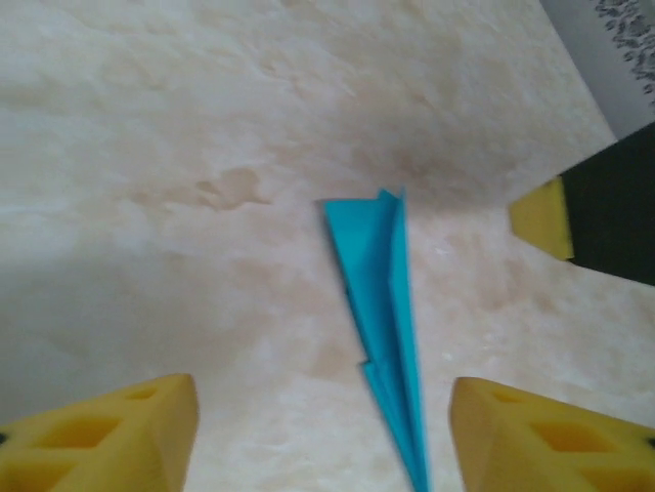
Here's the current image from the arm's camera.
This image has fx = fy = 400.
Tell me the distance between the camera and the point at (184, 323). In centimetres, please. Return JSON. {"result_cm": 19.9}
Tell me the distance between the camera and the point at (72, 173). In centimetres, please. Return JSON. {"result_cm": 19.9}
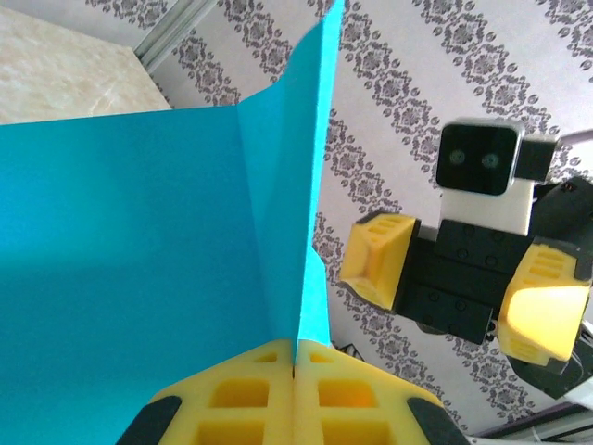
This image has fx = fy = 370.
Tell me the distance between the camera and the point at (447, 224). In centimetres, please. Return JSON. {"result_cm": 22.4}
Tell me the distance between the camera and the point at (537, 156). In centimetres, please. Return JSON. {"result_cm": 19.4}
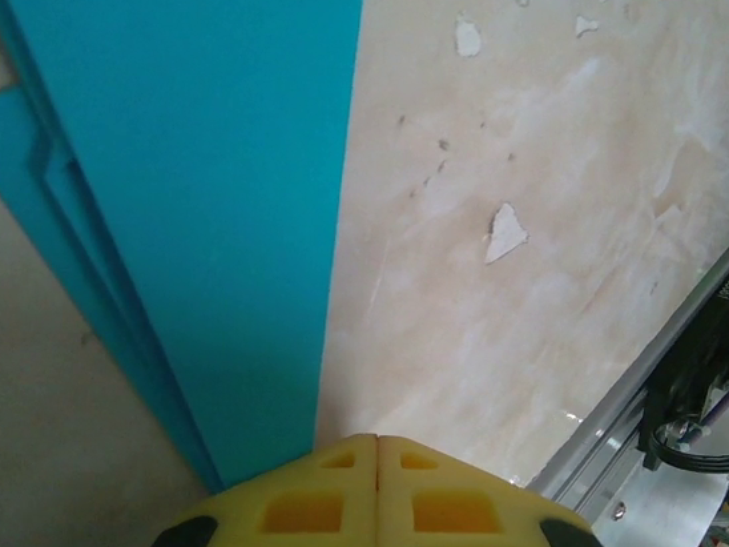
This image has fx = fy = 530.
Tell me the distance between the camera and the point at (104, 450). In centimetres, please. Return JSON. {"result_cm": 6.5}
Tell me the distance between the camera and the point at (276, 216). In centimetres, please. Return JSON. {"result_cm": 7.0}
